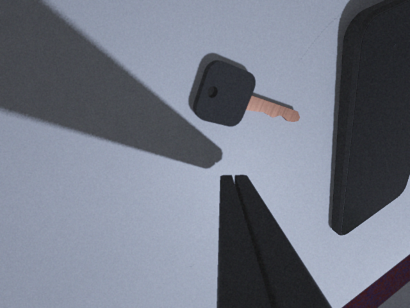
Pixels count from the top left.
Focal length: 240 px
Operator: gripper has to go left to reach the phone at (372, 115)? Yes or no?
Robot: no
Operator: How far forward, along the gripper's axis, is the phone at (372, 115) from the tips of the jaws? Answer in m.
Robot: I'd say 0.032m.
